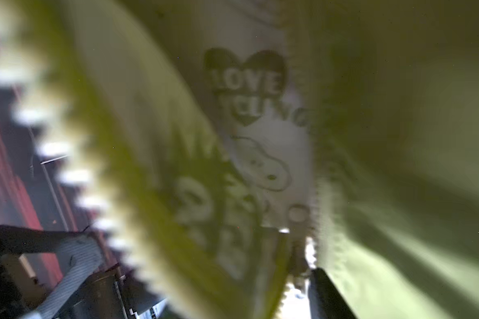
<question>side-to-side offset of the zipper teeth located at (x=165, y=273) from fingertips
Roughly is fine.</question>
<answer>About 0.02 meters to the left, I think.</answer>
